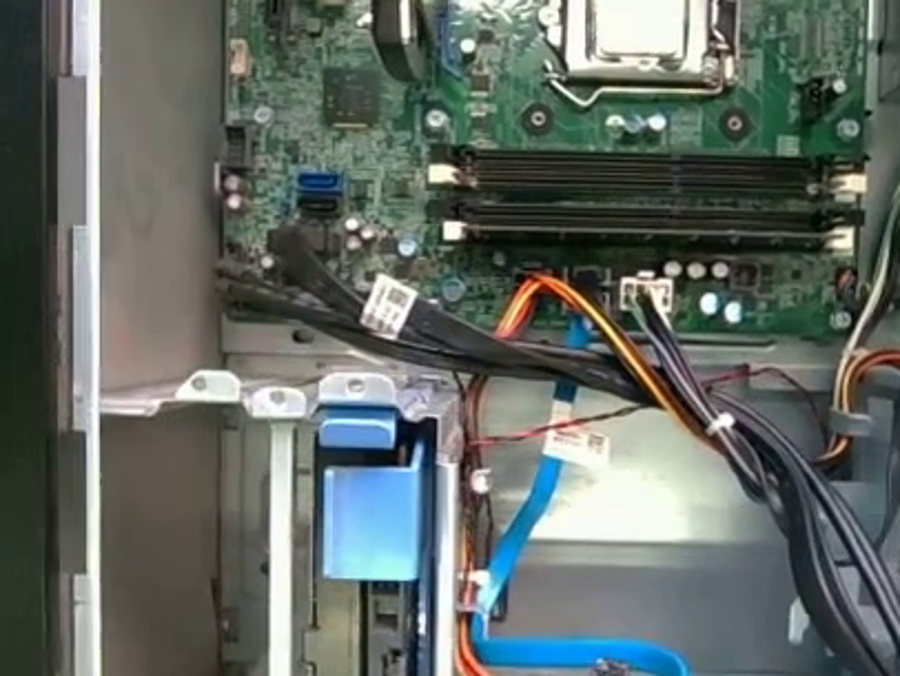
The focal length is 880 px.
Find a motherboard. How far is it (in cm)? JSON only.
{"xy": [557, 54], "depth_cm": 33.2}
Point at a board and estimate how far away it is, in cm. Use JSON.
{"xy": [315, 111], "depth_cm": 33.6}
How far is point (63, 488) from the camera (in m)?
0.190
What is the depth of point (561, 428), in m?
0.299
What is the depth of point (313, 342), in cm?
35.1
